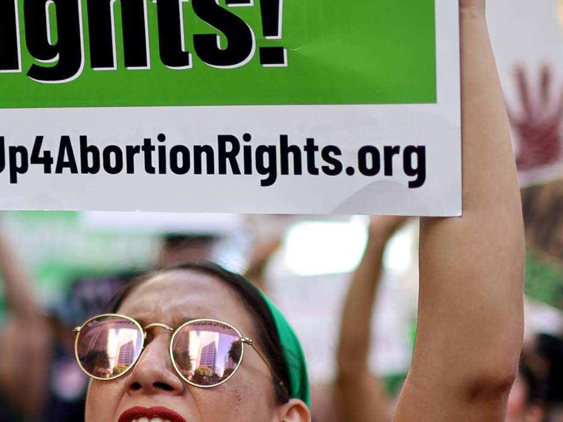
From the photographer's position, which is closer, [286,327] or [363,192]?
[363,192]

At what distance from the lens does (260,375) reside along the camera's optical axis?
1.99 m

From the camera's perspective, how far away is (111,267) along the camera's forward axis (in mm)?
8667

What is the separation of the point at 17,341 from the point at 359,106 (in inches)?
146

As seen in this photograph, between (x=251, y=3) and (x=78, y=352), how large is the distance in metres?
0.58

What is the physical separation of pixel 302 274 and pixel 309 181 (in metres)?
5.69

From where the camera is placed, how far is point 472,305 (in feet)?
5.65

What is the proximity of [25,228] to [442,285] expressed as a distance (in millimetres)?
7597

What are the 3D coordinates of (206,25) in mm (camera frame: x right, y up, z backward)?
(-99, 248, -1776)

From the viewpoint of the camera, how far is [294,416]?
207cm

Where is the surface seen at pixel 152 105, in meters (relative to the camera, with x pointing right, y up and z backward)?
(-0.17, 0.14, -1.80)

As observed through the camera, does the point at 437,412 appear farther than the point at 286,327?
No

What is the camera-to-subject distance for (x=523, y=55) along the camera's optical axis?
381 cm

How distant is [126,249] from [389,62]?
7212 millimetres

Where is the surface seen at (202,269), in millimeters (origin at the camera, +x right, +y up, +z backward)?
(-124, -91, -2102)

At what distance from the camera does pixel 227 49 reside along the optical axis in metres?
1.78

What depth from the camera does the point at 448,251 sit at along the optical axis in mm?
1723

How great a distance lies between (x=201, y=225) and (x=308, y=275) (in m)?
1.96

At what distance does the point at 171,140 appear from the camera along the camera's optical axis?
1.79 metres

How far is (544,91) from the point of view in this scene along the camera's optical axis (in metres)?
3.88
